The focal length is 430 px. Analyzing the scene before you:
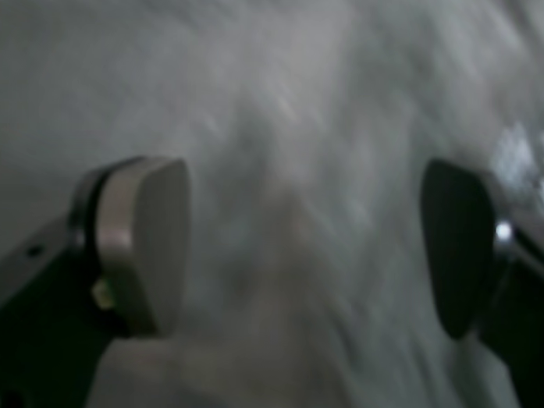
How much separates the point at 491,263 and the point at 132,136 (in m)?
0.197

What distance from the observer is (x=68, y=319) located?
0.246 ft

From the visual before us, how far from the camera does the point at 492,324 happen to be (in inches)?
3.13

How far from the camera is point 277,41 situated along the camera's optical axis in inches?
8.96

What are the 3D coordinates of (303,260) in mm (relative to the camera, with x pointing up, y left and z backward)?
(-27, -15, -205)

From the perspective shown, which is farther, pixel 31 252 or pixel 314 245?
pixel 314 245

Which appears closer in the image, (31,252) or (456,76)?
(31,252)

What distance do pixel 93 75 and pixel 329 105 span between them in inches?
5.08

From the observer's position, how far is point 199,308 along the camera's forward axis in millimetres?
208

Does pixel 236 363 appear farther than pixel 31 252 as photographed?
Yes

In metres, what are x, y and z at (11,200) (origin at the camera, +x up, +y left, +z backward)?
(0.002, 0.135, -0.233)

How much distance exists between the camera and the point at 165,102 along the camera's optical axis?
23.0 centimetres

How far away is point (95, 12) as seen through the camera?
9.71 inches

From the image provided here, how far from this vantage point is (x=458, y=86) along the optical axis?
20.9cm

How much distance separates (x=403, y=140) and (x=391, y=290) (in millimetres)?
73

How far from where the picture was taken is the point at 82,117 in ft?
0.774

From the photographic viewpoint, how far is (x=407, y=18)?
21.9cm

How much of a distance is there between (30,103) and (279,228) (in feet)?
0.504

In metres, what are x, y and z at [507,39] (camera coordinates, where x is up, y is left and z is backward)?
(0.083, -0.120, -0.209)

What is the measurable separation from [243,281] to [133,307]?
0.124 meters

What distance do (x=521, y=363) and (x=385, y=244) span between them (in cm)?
12.9
